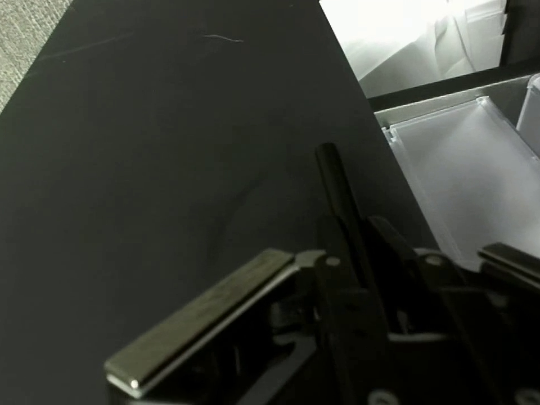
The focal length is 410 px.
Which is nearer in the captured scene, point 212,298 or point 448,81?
point 212,298

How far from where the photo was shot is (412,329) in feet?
0.35

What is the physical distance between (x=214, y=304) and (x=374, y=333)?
1.59 inches

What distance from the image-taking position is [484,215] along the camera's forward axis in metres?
0.23

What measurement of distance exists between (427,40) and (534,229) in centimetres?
38.9

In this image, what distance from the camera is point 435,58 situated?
0.54m

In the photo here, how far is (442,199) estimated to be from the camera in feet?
0.83

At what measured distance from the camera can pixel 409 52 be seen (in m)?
0.53

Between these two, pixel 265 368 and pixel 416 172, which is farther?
pixel 416 172

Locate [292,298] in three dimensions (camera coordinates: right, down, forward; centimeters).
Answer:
(0.6, 2.6, 11.2)

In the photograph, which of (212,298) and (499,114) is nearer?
(212,298)

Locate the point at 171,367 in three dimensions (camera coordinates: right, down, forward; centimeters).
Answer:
(-2.0, 3.4, 8.5)

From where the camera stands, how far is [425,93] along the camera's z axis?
10.90 inches

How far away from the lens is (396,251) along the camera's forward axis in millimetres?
131

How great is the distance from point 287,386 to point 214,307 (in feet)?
0.10

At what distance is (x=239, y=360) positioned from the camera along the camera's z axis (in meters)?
0.10

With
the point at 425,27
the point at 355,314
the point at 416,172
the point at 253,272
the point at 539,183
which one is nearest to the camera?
the point at 355,314

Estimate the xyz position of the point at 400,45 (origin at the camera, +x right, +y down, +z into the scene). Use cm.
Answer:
(16.9, -20.2, 52.6)

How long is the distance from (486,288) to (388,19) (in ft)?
1.65

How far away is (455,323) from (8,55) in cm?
92.9

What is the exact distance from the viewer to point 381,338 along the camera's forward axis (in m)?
0.09

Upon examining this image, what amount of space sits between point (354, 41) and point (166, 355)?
20.98 inches

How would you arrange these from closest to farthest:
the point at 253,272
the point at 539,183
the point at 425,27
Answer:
1. the point at 253,272
2. the point at 539,183
3. the point at 425,27
